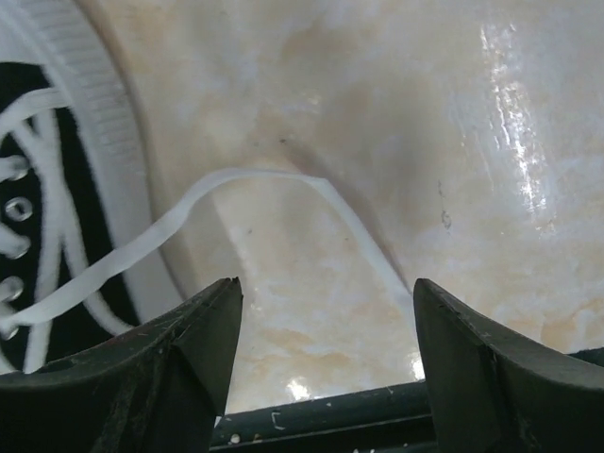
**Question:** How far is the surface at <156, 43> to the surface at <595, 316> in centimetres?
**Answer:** 23.4

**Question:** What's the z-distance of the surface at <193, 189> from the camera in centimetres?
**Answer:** 20.3

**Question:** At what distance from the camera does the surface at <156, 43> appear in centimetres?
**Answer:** 18.2

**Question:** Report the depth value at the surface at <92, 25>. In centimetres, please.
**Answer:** 18.5

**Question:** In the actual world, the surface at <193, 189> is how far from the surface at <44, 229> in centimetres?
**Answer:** 6.4

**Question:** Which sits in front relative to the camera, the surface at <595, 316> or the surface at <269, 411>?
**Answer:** surface at <595, 316>

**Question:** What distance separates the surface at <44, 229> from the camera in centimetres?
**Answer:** 16.0

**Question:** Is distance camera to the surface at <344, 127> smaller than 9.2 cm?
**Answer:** No

